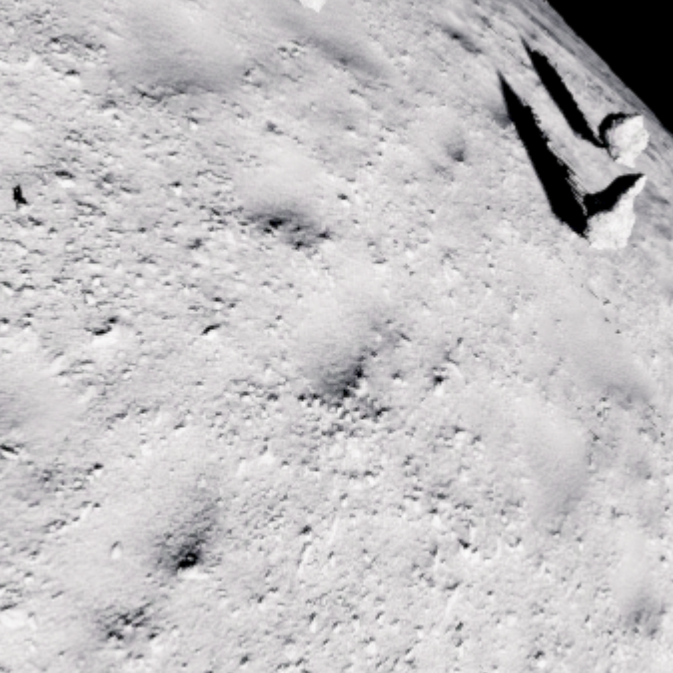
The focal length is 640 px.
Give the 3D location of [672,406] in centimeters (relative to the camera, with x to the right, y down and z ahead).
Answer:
(353, 73, 675)

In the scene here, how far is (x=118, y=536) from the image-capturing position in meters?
2.86

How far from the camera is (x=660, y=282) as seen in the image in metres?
7.91

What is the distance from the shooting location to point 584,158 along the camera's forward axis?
8.02 m

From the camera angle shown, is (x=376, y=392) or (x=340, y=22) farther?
(x=340, y=22)

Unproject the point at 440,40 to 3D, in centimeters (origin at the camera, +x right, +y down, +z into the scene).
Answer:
(111, -316, 675)

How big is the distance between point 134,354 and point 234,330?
62cm

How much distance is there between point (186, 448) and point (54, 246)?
1200mm

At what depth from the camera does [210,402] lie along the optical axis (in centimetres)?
339

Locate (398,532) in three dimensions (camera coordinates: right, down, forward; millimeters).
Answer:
(372, 1168, 3860)

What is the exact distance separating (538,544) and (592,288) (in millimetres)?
3063

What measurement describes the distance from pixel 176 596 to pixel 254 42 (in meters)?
3.81

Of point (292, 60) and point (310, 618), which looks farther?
point (292, 60)

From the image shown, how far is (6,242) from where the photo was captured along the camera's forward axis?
3.02 meters

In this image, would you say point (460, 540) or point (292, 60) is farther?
point (292, 60)

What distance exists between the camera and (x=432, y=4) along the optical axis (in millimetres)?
7049

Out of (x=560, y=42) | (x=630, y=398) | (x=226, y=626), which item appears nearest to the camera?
(x=226, y=626)

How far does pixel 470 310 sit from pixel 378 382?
1325mm

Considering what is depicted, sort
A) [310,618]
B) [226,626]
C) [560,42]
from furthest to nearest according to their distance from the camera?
[560,42] > [310,618] > [226,626]

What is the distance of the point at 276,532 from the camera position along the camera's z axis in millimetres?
3355

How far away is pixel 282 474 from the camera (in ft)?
11.5

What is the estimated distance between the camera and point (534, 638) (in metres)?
4.25

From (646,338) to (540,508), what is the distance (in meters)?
3.16
